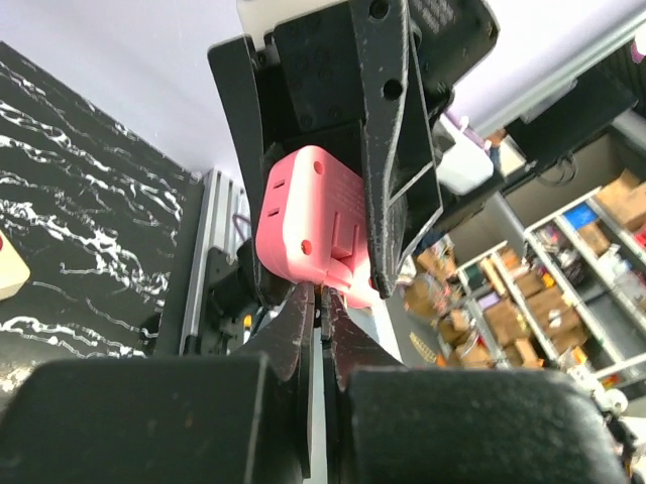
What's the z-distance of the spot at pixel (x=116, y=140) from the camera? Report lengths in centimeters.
Around 59.4cm.
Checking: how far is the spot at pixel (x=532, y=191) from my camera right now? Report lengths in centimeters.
Approximately 421.8cm.
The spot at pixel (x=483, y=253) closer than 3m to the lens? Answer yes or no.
No.
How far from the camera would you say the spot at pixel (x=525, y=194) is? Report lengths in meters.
4.249m.
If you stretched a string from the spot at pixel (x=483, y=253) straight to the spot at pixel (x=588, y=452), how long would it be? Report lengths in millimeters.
4468mm
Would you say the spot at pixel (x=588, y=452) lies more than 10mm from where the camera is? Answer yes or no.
Yes.
